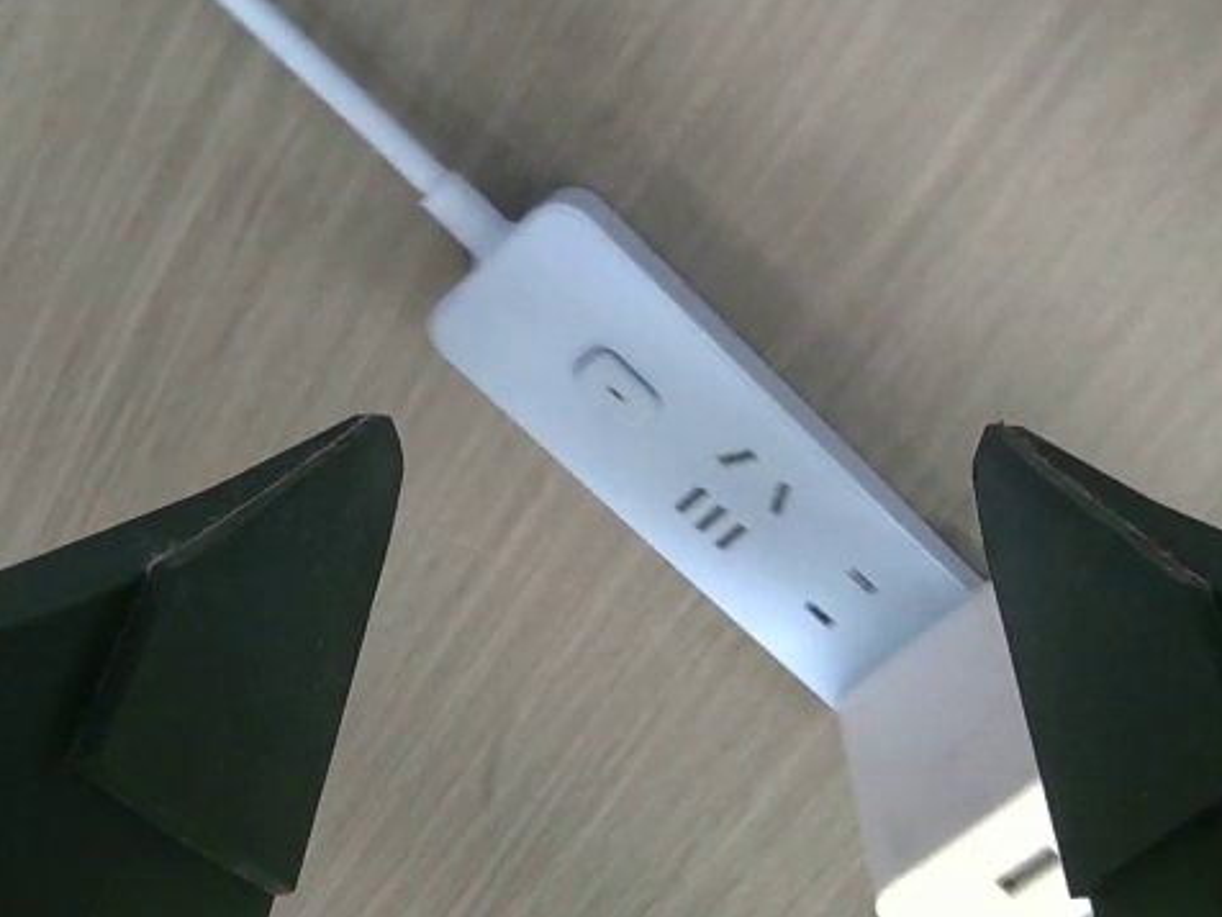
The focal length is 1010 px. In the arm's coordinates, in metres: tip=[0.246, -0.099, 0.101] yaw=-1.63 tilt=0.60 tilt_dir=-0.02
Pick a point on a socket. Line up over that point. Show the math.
Socket: pixel (573, 324)
Spot straight below the gripper: (693, 329)
Offset right in the image ≈ -0.024 m
Offset up in the image ≈ 0.001 m
Image right, in the arm's axes = (cos(yaw), sin(yaw)) = (cos(-1.63), sin(-1.63)) = (-0.059, -0.998)
Image up, in the arm's axes = (-sin(yaw), cos(yaw)) = (0.998, -0.059)
Move = offset right * image right + offset up * image up = -0.024 * (-0.059, -0.998) + 0.001 * (0.998, -0.059) = (0.002, 0.024) m
Target = tip + move = (0.246, -0.099) + (0.002, 0.024) = (0.248, -0.075) m
Length of the move = sqrt(0.002^2 + 0.024^2) = 0.024 m
Lined up before moving (within 0.02 m)? 0.024 >= 0.02, so no
